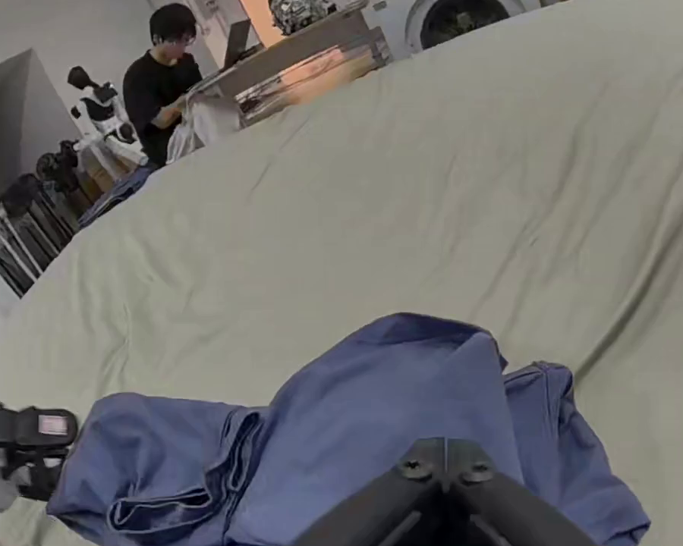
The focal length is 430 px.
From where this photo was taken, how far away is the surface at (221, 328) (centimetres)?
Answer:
42.1 centimetres.
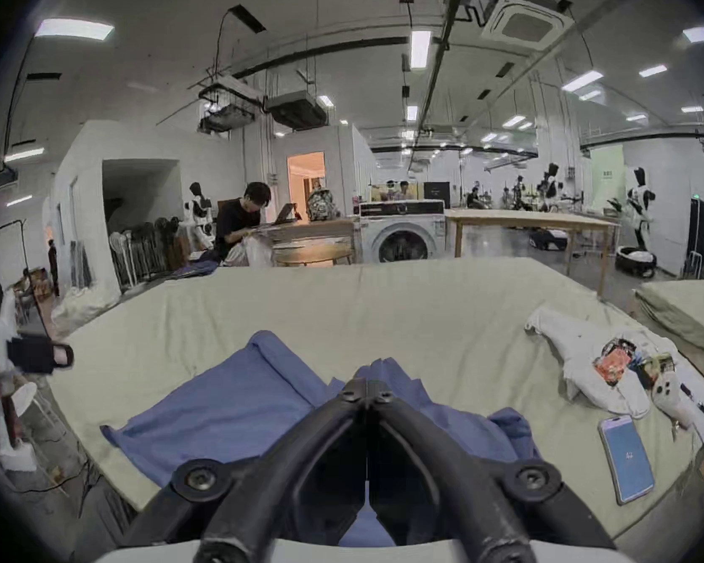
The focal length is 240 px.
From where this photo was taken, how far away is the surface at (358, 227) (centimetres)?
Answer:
167.6 centimetres.
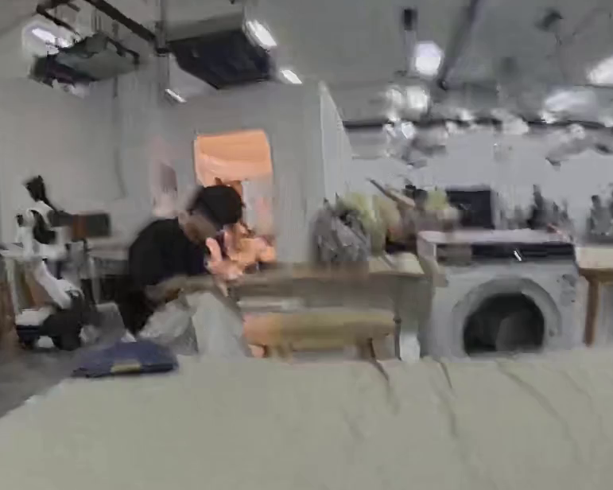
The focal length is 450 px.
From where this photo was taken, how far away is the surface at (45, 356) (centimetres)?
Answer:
339.8 centimetres.
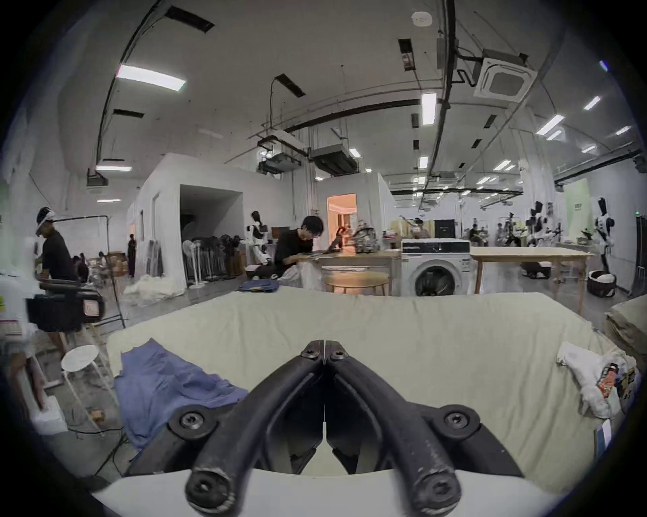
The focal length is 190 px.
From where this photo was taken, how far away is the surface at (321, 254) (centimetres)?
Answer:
195.8 centimetres.
